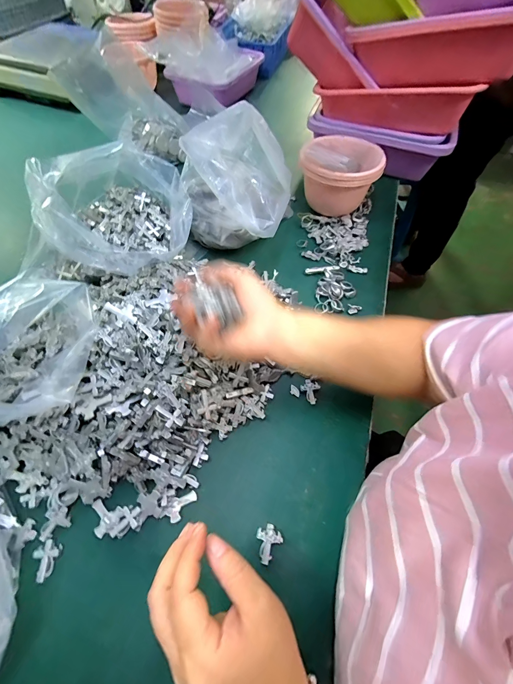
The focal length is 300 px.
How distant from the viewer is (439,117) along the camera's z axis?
0.537 metres

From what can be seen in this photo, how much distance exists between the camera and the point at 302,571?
302 millimetres

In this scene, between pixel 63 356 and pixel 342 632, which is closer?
pixel 342 632

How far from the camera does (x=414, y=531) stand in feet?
0.745

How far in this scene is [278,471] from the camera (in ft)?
1.168

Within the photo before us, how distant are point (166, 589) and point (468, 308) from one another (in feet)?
5.316

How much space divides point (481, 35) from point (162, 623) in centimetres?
76.5

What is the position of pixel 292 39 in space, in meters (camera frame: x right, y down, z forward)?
(0.067, -0.566, 0.558)

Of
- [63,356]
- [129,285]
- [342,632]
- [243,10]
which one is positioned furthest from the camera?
[243,10]

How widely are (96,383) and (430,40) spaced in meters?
0.688

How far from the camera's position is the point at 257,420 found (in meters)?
0.386

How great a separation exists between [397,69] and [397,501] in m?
0.660

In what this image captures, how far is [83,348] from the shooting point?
364mm

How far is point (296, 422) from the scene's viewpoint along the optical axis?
1.269 feet

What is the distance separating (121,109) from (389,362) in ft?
2.442

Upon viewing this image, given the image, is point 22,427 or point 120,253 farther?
point 120,253

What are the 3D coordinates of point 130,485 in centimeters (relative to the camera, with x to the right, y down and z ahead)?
(-14.5, 16.4, 34.2)

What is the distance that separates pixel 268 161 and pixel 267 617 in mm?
535

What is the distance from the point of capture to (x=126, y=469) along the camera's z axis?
1.095 feet

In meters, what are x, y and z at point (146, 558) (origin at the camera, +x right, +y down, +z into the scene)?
(-0.114, 0.225, 0.309)

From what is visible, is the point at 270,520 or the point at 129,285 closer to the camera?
the point at 270,520

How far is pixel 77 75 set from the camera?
1.895ft

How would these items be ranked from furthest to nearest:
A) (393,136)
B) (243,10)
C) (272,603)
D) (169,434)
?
(243,10) > (393,136) > (169,434) > (272,603)
